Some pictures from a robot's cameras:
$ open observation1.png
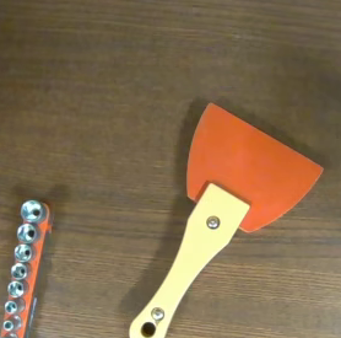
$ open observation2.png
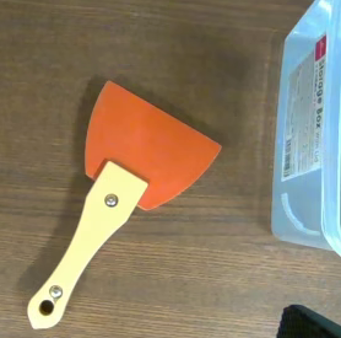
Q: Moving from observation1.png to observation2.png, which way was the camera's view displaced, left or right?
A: right
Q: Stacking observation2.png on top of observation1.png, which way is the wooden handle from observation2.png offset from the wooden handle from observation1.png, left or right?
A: left
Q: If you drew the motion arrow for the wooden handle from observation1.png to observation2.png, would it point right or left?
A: left
